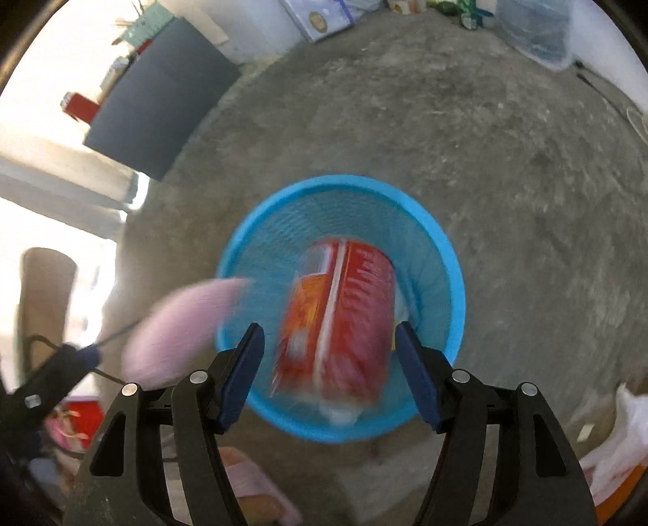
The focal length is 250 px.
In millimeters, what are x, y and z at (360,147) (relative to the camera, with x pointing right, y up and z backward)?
(57, 219, -430)

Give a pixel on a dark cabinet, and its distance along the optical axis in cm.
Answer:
[158, 105], 54.4 cm

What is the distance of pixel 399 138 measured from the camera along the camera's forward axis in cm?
40.4

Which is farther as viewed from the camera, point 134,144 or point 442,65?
point 134,144

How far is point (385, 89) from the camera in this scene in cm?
44.3

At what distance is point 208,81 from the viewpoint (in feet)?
2.021

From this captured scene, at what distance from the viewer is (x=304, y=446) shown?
1.144 feet

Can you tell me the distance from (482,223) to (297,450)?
48.5 cm

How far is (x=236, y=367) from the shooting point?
0.083m

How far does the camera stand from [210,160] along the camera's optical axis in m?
0.605

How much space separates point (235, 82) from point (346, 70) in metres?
0.464

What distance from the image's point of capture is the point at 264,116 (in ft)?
1.844

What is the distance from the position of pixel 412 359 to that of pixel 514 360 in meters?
0.303

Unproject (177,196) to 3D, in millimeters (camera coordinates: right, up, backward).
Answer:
(-461, 204, -633)

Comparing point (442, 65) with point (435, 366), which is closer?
point (435, 366)

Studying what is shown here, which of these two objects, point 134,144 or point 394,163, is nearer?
point 394,163

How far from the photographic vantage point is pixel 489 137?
1.113ft

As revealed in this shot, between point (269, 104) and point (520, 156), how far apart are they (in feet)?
1.998
